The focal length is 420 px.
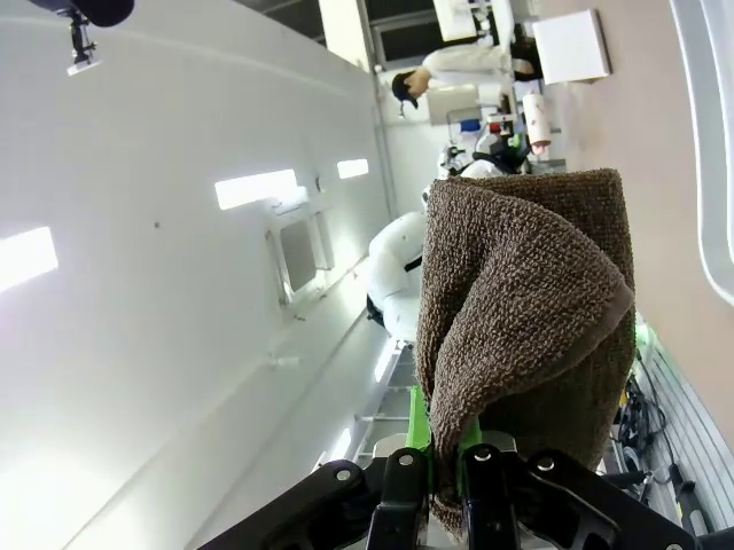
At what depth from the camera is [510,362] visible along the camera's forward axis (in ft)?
0.34

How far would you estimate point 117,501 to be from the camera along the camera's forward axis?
1.57 m

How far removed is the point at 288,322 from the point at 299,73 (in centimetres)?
243.0

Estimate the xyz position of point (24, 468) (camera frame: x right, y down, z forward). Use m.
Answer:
(-1.352, 0.729, 1.169)

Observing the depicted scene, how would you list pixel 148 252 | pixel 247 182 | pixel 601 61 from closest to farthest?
pixel 601 61 < pixel 148 252 < pixel 247 182

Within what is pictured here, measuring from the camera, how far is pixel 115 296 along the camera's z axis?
178.8 centimetres

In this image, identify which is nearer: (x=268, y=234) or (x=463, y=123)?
(x=268, y=234)

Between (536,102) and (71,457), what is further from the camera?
(71,457)

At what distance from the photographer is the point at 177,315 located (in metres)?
2.16

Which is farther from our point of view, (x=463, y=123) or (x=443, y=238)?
(x=463, y=123)

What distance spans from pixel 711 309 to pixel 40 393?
1995mm

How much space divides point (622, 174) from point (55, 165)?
2037 millimetres

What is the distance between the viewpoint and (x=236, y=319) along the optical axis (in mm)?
2657

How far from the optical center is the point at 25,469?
117.2cm

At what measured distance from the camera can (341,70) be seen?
477.7 centimetres

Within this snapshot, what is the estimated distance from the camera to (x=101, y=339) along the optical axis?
1.68 meters

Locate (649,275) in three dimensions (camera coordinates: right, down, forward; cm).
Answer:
(38.8, -1.6, 46.8)

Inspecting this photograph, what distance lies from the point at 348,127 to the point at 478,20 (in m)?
2.14

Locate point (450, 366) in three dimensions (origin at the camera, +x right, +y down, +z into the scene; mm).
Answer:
(25, 22, 115)

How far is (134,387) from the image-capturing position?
1827mm

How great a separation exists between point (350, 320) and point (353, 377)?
60.2 centimetres

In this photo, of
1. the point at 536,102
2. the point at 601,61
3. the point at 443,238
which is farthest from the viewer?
the point at 536,102

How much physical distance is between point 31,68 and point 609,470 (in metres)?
2.59
